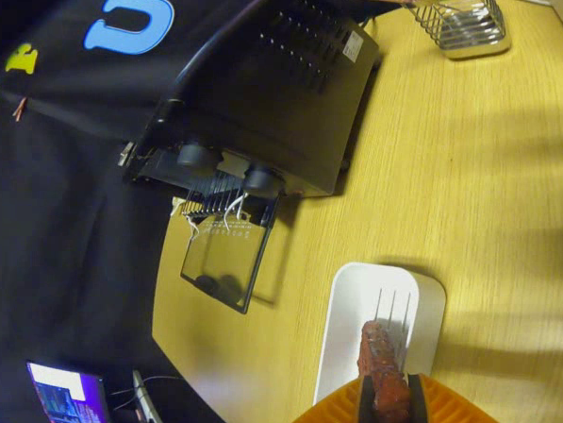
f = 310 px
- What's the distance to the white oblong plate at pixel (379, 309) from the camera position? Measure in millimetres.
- Roughly 223mm.
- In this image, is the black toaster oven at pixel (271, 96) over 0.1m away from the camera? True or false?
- true
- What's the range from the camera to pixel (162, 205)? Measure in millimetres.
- Roughly 1256mm.
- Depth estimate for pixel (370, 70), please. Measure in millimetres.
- Somewhere near 344mm.
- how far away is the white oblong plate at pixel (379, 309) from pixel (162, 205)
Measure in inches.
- It comes to 47.1in.
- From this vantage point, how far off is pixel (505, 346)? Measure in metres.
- About 0.146m.
